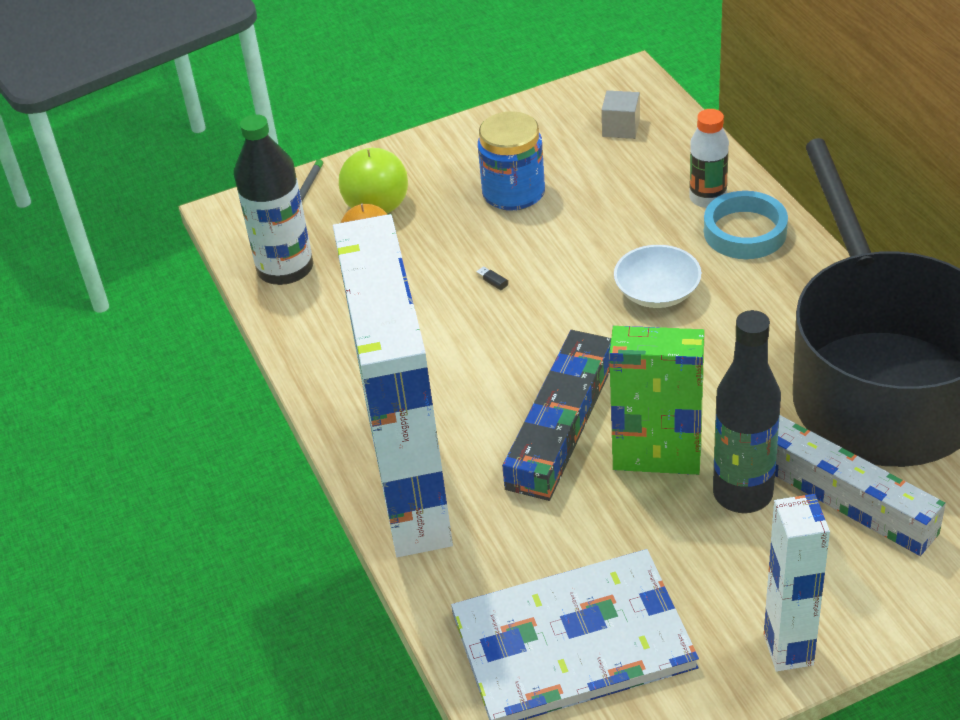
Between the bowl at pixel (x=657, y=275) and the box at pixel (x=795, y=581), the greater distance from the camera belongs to the bowl.
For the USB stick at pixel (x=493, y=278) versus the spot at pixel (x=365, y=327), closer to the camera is the spot at pixel (x=365, y=327).
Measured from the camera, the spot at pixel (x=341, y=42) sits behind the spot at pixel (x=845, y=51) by one hundred forty-eight centimetres.
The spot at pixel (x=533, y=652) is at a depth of one hundred forty-four centimetres.
